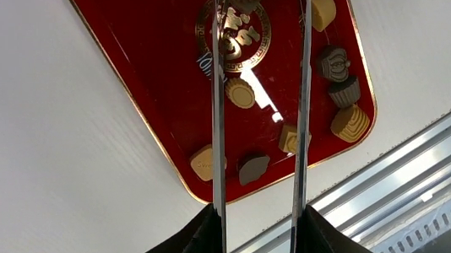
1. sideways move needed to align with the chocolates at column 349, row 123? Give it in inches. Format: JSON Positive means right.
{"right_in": 3}
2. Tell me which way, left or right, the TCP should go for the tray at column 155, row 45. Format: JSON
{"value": "left"}
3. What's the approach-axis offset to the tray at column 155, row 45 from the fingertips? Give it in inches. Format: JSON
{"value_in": 5}
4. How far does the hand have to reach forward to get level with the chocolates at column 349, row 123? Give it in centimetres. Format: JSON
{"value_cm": 11}
